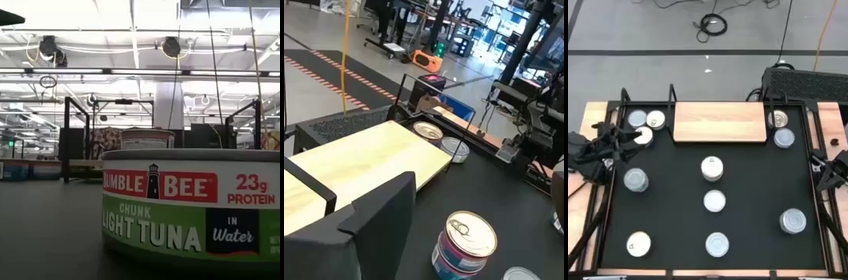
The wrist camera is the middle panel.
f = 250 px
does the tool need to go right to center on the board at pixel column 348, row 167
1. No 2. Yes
1
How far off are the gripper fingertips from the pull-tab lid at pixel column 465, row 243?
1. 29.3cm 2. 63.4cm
1
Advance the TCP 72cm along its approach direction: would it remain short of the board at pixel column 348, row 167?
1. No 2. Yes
1
